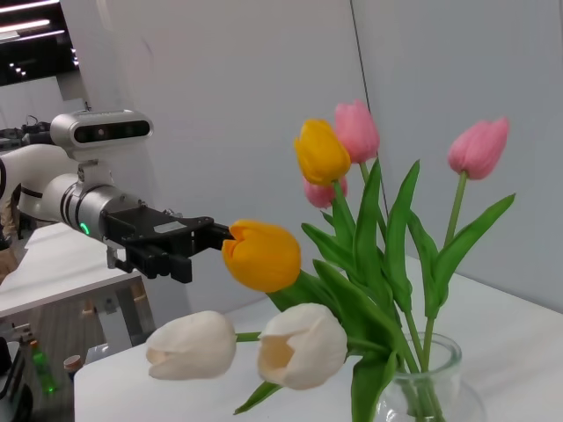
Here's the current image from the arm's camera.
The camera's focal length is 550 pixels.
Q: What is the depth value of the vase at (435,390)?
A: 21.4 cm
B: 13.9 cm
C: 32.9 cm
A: C: 32.9 cm
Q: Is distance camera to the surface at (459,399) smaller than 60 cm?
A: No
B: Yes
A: B: Yes
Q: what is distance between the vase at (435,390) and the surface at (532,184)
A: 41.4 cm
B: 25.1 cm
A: A: 41.4 cm
